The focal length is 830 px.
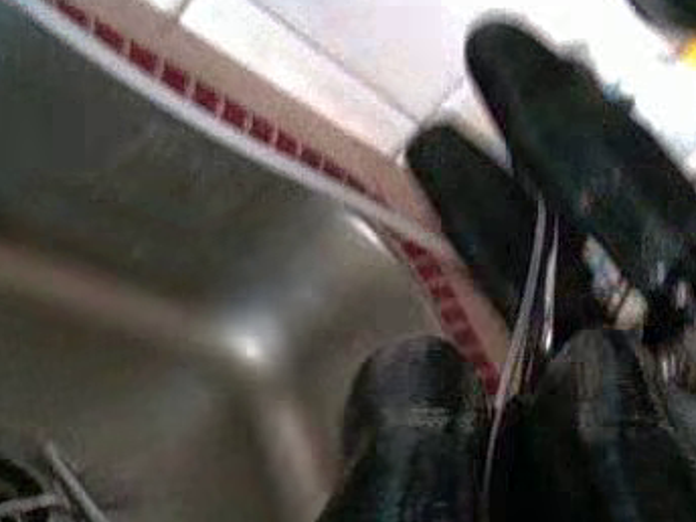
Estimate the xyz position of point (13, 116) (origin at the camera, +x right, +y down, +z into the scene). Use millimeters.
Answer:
(-162, -69, 428)

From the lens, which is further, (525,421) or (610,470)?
(525,421)

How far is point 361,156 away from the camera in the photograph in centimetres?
59.3

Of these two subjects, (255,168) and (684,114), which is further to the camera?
(684,114)

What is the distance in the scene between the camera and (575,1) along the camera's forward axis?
59.4 cm

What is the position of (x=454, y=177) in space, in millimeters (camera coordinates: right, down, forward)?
(24, -18, 181)

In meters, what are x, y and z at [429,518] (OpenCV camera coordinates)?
(0.006, 0.020, 0.062)

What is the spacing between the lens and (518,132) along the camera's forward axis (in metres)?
0.156

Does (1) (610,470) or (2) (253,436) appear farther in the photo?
(2) (253,436)

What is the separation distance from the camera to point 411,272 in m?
0.530

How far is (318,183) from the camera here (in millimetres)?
506

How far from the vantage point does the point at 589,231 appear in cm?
14.9

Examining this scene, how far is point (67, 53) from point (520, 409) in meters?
0.376

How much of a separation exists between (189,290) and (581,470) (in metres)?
0.487

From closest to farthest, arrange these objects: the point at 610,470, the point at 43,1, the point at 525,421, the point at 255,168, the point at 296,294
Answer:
the point at 610,470 → the point at 525,421 → the point at 43,1 → the point at 255,168 → the point at 296,294

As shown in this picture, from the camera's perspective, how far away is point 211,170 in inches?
19.02

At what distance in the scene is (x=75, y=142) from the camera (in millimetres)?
447

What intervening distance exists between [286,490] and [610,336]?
0.447 metres

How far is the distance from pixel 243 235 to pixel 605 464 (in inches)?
18.30

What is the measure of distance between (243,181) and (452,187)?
0.325 meters

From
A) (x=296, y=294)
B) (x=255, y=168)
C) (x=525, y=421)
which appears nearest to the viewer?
(x=525, y=421)

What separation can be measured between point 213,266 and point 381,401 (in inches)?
17.98

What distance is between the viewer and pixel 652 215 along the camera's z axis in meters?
0.144
